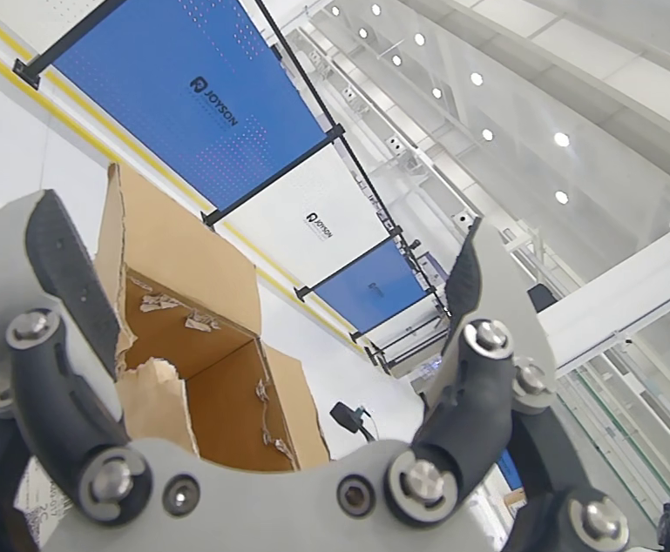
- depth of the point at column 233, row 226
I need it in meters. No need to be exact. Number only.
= 3.0
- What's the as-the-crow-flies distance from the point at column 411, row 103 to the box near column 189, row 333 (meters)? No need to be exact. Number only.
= 10.3
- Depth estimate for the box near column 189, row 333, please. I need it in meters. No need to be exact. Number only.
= 0.6
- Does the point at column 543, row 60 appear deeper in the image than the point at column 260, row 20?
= yes
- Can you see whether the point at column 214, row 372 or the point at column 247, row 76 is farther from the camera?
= point at column 247, row 76
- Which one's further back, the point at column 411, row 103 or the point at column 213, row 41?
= point at column 411, row 103
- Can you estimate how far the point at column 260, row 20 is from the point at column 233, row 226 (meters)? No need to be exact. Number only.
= 1.5
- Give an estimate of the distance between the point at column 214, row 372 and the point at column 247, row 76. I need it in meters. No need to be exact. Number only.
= 2.0
